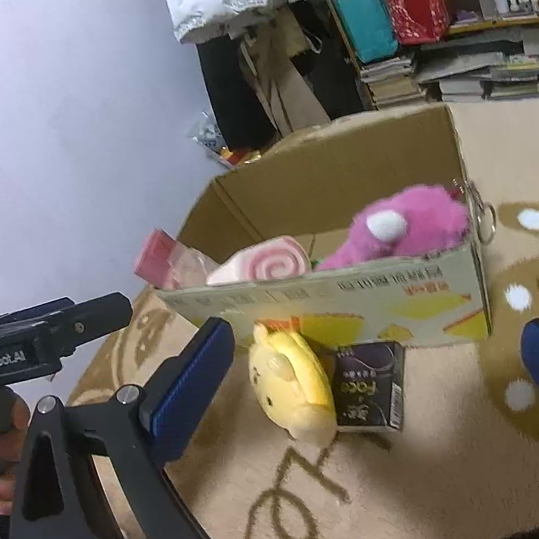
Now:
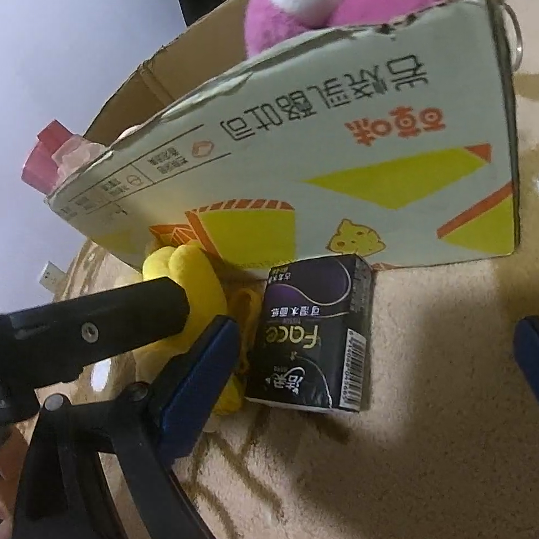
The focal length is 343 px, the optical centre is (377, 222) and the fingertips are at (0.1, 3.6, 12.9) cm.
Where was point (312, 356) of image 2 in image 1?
[372, 399]
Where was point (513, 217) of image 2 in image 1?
[486, 321]
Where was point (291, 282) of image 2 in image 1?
[355, 356]
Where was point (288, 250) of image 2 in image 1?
[355, 338]
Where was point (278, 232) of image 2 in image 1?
[352, 329]
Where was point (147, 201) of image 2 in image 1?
[265, 308]
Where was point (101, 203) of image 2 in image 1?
[221, 303]
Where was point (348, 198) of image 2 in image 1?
[396, 315]
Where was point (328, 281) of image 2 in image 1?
[379, 356]
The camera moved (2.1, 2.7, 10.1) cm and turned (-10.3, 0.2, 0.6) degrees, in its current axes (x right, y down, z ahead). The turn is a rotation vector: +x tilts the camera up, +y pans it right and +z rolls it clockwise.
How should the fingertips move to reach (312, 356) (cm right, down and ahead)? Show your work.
In image 1: (372, 399)
Lens distortion: significant, but it mostly cancels in the depth
With the camera's turn undone = (372, 399) rotated by (10.3, -0.2, -0.6) degrees = (373, 327)
Disparity in x = 373 - 312 = 61 px
Pixels from centre = 373 - 377 = -4 px
Depth = (focal length * move right - pixels from centre * move ahead) / disparity = (343 * 2.1 - (-4) * 10.1) / 61 = (720.3 - (-40.4)) / 61 = 760.7 / 61 = 12.5 cm
Right of the camera ≈ -2.6 cm
Down from the camera ≈ 5.2 cm
From the fingertips = (right, down, depth) - fingertips = (-2.6, 5.2, 12.5) - (0.1, 3.6, 12.9) = (-2.7, 1.6, -0.4) cm
Between the fingers? maybe
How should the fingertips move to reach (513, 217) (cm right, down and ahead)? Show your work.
In image 1: (486, 321)
Lens distortion: too large to triangulate
Estimated depth ≈ 11.8 cm
Right of the camera ≈ 4.9 cm
Down from the camera ≈ -0.2 cm
From the fingertips = (right, down, depth) - fingertips = (4.9, -0.2, 11.8) - (0.1, 3.6, 12.9) = (4.8, -3.8, -1.1) cm
Between the fingers? no
